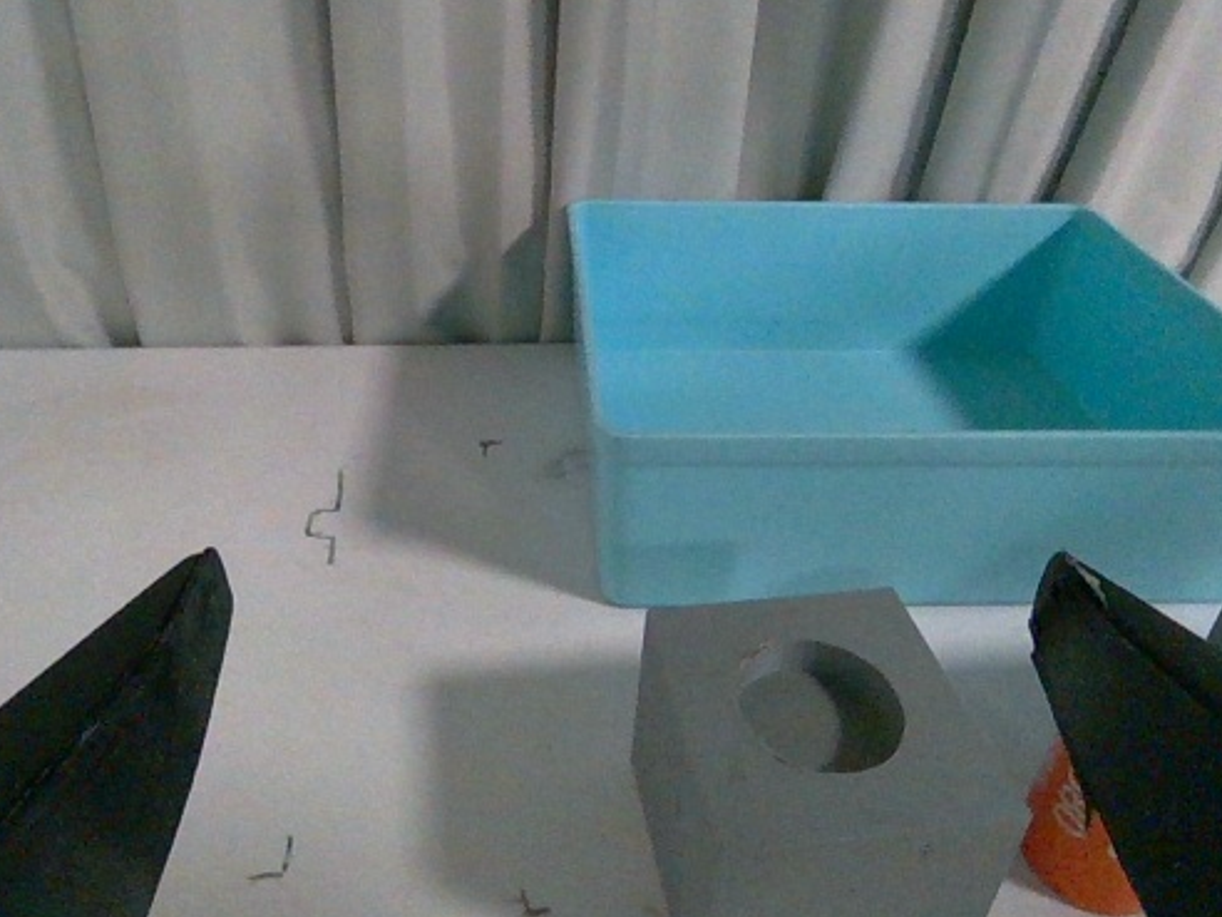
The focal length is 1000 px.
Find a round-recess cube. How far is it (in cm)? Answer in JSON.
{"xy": [808, 786], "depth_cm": 27.7}
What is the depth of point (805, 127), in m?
0.581
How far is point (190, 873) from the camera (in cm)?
33.8
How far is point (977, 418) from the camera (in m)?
0.570
